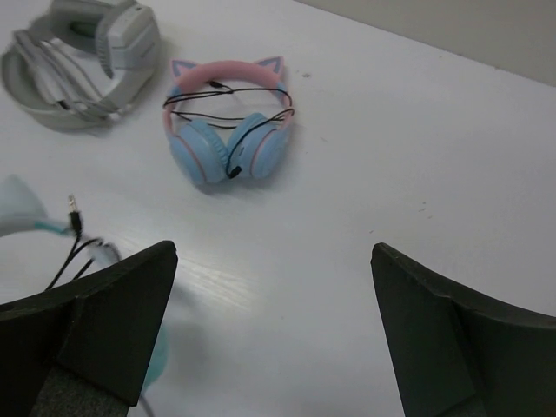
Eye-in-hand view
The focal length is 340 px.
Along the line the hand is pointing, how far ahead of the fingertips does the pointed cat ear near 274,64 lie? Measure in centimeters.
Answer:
41.4cm
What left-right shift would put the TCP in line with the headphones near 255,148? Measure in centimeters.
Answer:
left 3.2cm
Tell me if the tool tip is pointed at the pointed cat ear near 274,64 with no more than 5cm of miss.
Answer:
no
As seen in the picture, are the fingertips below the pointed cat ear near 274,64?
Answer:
yes
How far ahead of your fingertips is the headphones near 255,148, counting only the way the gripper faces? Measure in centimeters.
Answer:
23.6cm
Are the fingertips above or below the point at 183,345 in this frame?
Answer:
above
